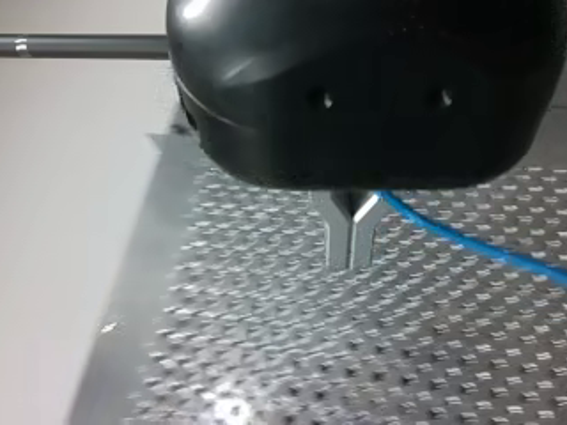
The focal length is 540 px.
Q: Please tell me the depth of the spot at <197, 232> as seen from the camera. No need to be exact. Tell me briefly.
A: About 48 cm.
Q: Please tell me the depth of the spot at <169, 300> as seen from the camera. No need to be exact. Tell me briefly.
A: About 45 cm.
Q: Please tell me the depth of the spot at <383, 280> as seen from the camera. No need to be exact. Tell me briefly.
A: About 42 cm.
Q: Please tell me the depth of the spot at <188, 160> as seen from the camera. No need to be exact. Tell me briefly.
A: About 52 cm.
